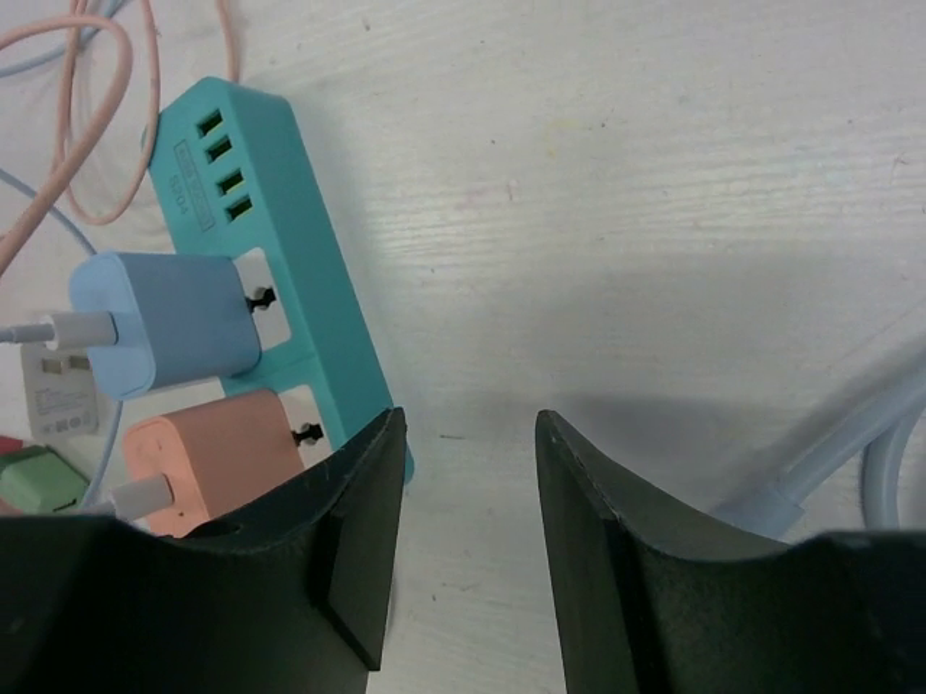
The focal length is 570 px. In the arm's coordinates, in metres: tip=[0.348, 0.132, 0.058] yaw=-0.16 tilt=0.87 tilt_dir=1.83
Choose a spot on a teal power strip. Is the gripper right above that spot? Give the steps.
Teal power strip: at (229, 169)
Spot straight below the gripper: (529, 397)
Offset right in the picture ~ -0.096 m
Offset up in the picture ~ 0.076 m
Picture right, in the arm's axes = (cos(yaw), sin(yaw)) = (cos(-0.16), sin(-0.16)) = (0.987, -0.159)
Picture up, in the arm's axes = (-sin(yaw), cos(yaw)) = (0.159, 0.987)
Move = offset right * picture right + offset up * picture up = -0.096 * (0.987, -0.159) + 0.076 * (0.159, 0.987) = (-0.083, 0.090) m
New position = tip + move = (0.348, 0.132) + (-0.083, 0.090) = (0.265, 0.222) m
Length of the move = sqrt((-0.083)**2 + 0.090**2) = 0.122 m
Lined up (within 0.02 m)? 0.122 >= 0.02, so no
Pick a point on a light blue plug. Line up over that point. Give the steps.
Light blue plug: at (178, 307)
Spot straight below the gripper: (529, 397)
Offset right in the picture ~ -0.091 m
Offset up in the picture ~ 0.030 m
Picture right, in the arm's axes = (cos(yaw), sin(yaw)) = (cos(-0.16), sin(-0.16)) = (0.987, -0.159)
Picture up, in the arm's axes = (-sin(yaw), cos(yaw)) = (0.159, 0.987)
Move = offset right * picture right + offset up * picture up = -0.091 * (0.987, -0.159) + 0.030 * (0.159, 0.987) = (-0.085, 0.044) m
New position = tip + move = (0.348, 0.132) + (-0.085, 0.044) = (0.263, 0.176) m
Length of the move = sqrt((-0.085)**2 + 0.044**2) = 0.096 m
Lined up to begin with (within 0.02 m)? 0.096 >= 0.02, so no
